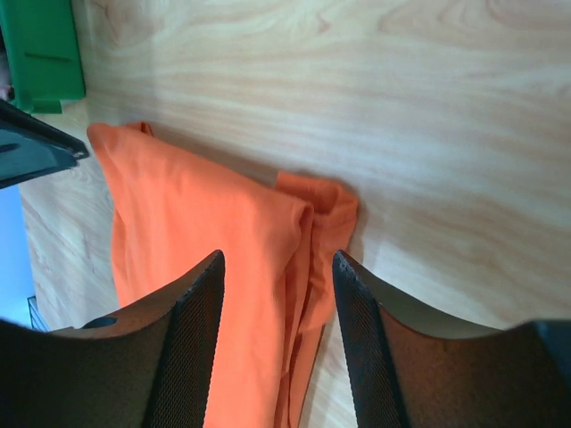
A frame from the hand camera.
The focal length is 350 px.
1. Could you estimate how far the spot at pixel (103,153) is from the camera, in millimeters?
264 mm.
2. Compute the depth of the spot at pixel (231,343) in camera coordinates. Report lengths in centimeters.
19.9 cm.
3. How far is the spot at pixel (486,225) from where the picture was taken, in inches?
5.1 in.
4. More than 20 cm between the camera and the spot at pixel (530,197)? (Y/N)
N.
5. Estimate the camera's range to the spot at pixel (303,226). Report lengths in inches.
6.3 in.
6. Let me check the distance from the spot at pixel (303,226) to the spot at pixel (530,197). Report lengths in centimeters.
8.7 cm.
